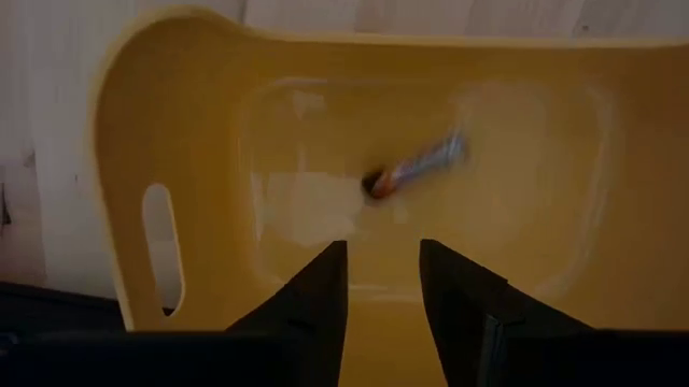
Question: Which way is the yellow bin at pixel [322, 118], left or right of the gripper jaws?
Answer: left

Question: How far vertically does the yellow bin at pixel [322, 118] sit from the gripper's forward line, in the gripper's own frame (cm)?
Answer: up: 3.4

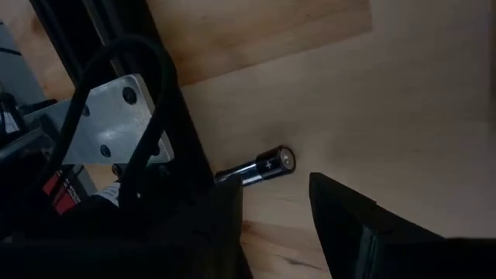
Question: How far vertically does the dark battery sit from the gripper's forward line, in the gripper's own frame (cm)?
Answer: up: 0.1

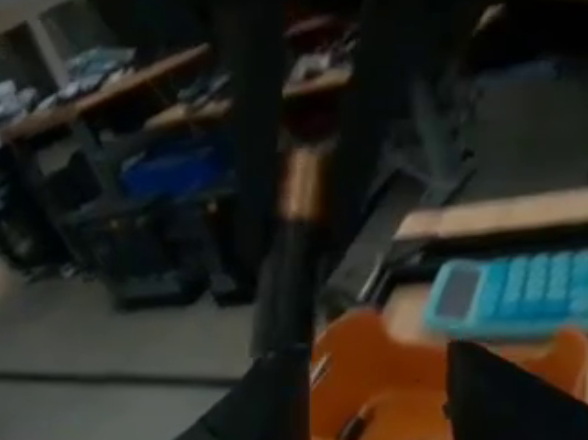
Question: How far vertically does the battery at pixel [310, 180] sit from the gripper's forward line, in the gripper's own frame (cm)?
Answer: up: 2.8

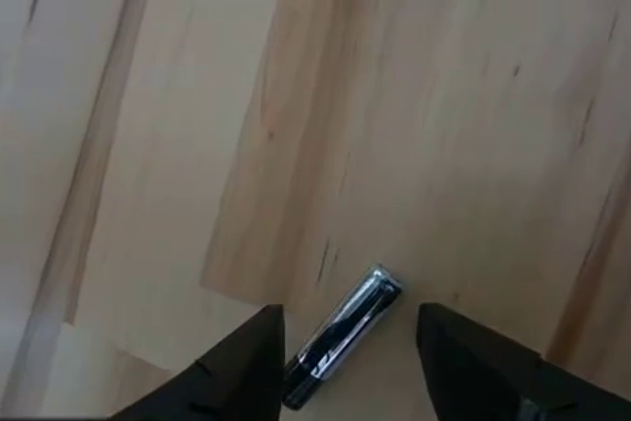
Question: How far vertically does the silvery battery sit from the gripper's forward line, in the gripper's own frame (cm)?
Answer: down: 0.5

